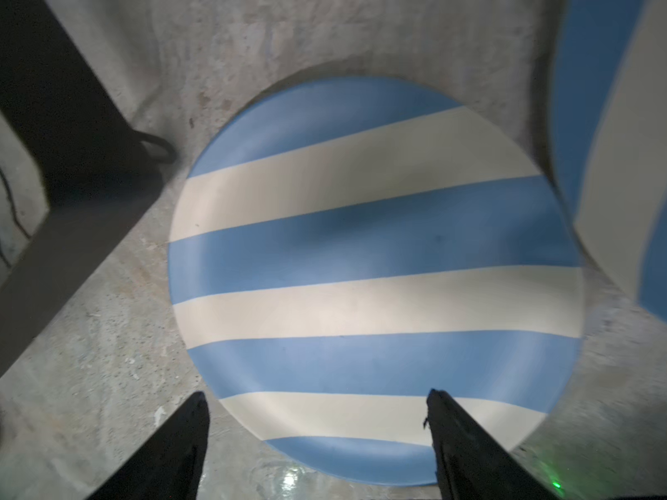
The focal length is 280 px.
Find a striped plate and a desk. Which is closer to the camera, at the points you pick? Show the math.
Striped plate: pixel (377, 260), depth ~ 14.2 cm
Desk: pixel (99, 368), depth ~ 22.6 cm
Depths: 14.2 < 22.6
Closer: striped plate
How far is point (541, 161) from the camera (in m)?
0.115
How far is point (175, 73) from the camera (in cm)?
14.4
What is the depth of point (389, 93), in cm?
12.0
